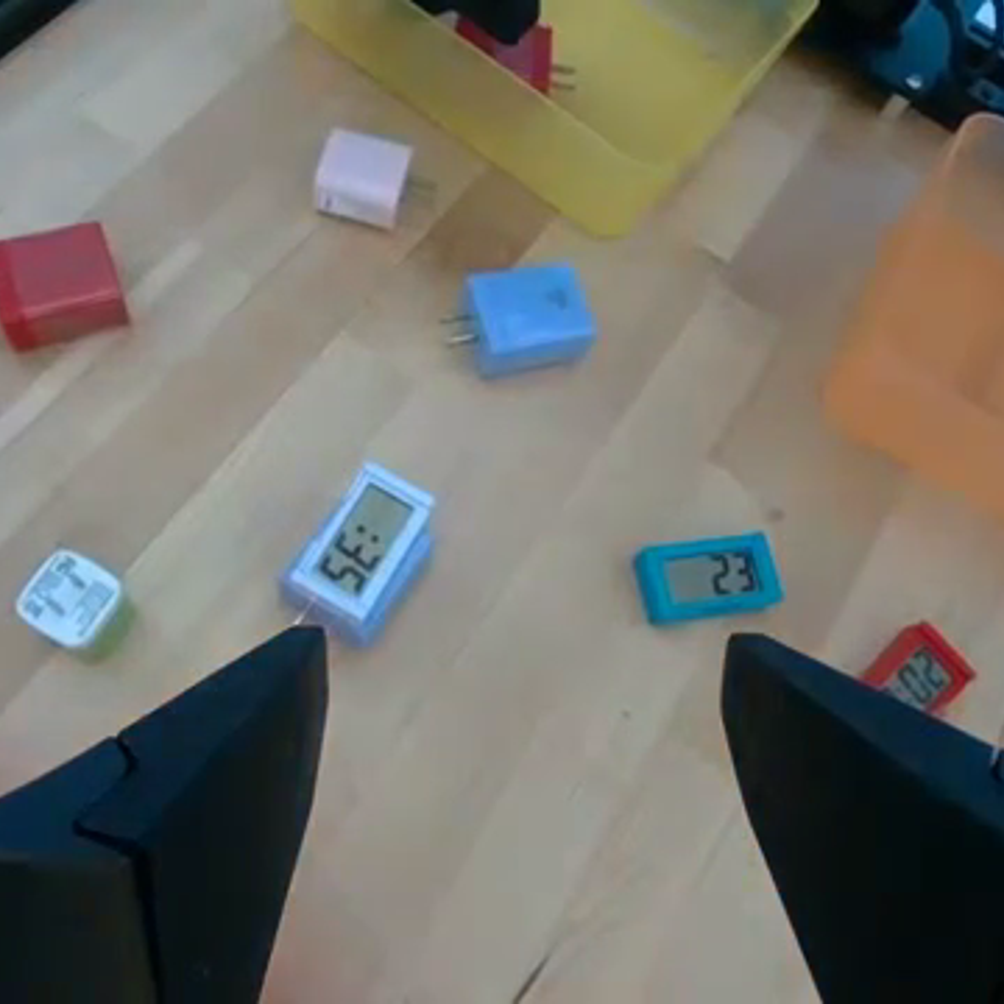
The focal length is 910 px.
Question: Interpolating halfway from the white clock at <363, 548> toward the red plug at <54, 285>, is the new point to the right or left of where you started?
Answer: left

Question: Poking the teal clock at <715, 575> so it moves away from the image's vertical centre line: right or left side?
Answer: left

Question: If I nudge the white clock at <363, 548> away from the blue plug at <525, 316>, which way does it travel in the photo, left or right?
Answer: left

Question: In normalised coordinates running from -1 at the right edge to +1 at the left edge, is the teal clock at <715, 575>'s horizontal coordinate positive or negative?
Answer: negative

Question: Scanning the picture right to left like Arabic text, which would you reach first, the red plug at <54, 285> or the blue plug at <525, 316>?
Answer: the blue plug

Question: Suppose the image is mirrored top-to-bottom; is the blue plug at <525, 316> then positioned lower in it than the white clock at <363, 548>?
Answer: yes

